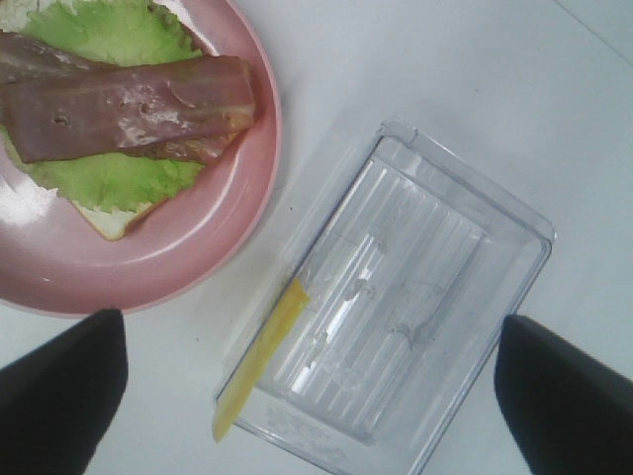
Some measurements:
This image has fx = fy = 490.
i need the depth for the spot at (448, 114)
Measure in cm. 33.7
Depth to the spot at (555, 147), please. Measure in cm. 35.5
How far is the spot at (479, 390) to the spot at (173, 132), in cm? 27.4
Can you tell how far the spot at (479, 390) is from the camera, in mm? 358
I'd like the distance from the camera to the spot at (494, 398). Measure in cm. 36.1
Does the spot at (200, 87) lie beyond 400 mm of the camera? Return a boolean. false
